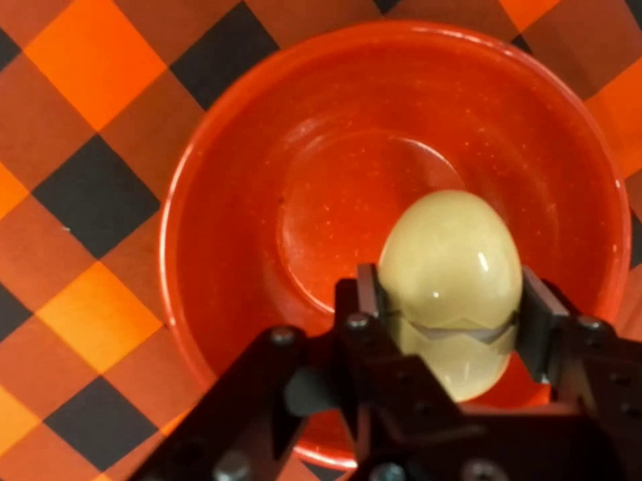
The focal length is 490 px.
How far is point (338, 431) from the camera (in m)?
0.197
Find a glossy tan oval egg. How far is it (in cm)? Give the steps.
Pixel: (448, 253)
Endpoints: (431, 193), (479, 395)
Size in the image = sqrt((479 - 431)**2 + (395 - 193)**2) = 208 px
Physical size ~ 6.3 cm
Distance = focal length * physical size / size in the image = 490 * 6.3 / 208 = 14.8 cm
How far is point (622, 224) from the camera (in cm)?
17.2
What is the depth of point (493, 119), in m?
0.191
